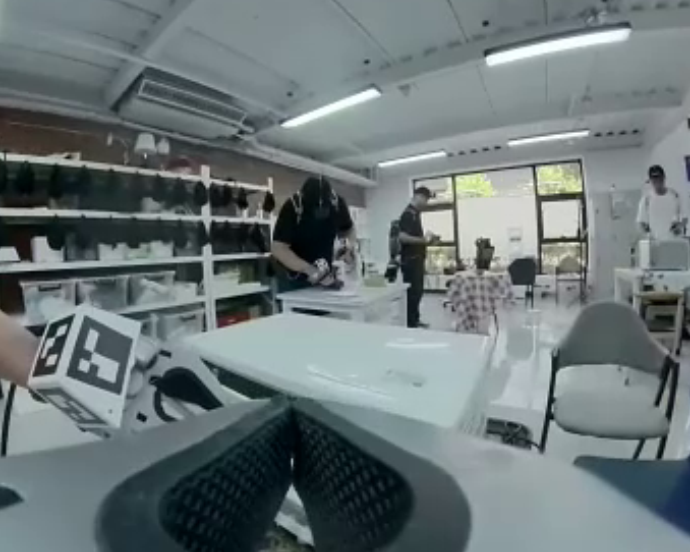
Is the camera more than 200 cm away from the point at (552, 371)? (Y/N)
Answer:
N
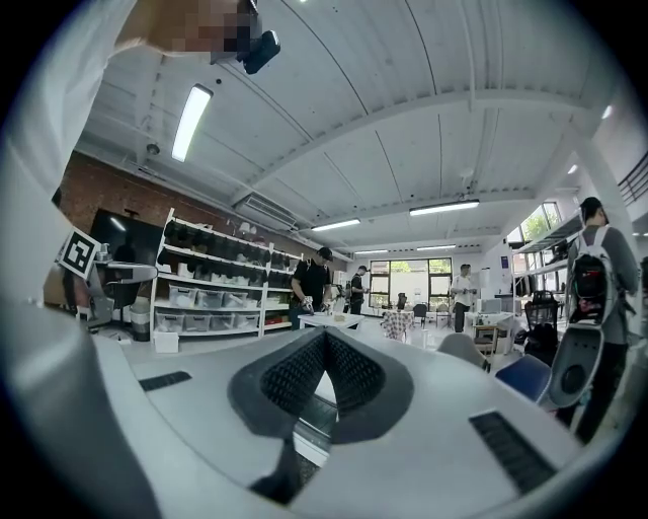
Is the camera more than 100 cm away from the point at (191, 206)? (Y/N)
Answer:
Y
